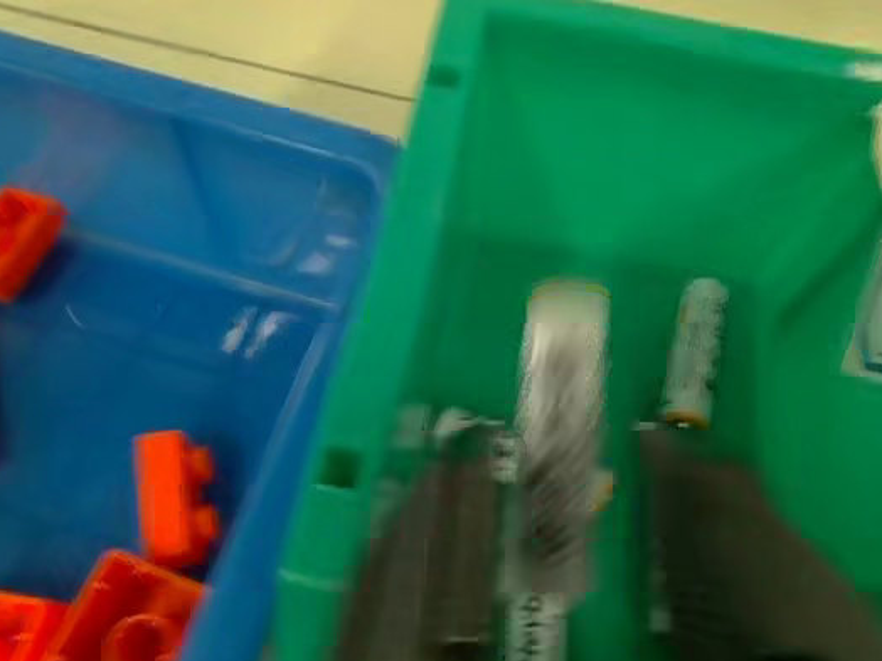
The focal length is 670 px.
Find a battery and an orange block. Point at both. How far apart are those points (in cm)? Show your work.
Battery: at (701, 318), depth ≈ 20.7 cm
Orange block: at (180, 525), depth ≈ 16.3 cm
Offset in the image plane ≈ 15.5 cm
Depth offset = 20.7 - 16.3 = 4.4 cm
Straight-line distance = √(offset in the image plane² + depth offset²) = √(15.5² + 4.4²) = 16.1 cm
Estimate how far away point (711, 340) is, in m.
0.205
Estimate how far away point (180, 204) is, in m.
0.194
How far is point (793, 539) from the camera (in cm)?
6.9
